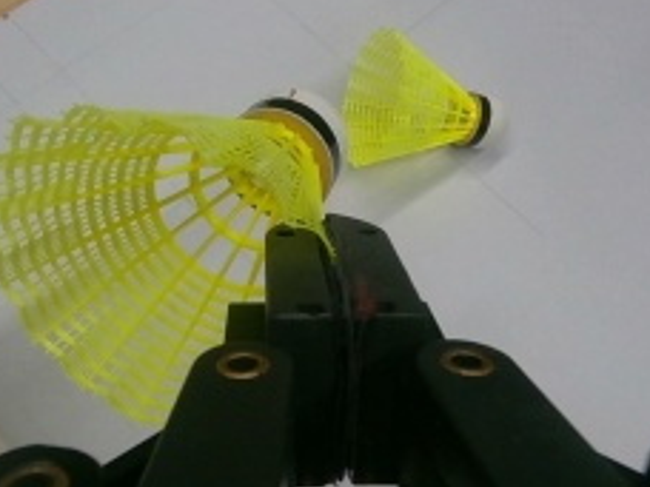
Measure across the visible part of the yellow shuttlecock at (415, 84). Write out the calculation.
True size: about 5.1 cm
Edges: (407, 39), (427, 145)
Size in pixels = sqrt((427 - 407)^2 + (145 - 39)^2) = 108 px
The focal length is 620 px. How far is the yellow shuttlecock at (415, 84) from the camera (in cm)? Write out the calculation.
Depth = focal length * true size / size in pixels = 620 * 5.1 / 108 = 29.3 cm
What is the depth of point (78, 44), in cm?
33.2
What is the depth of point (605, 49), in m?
0.357
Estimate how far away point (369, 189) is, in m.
0.316
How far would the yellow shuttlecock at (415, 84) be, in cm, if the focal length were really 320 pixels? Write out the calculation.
Depth = focal length * true size / size in pixels = 320 * 5.1 / 108 = 15.1 cm
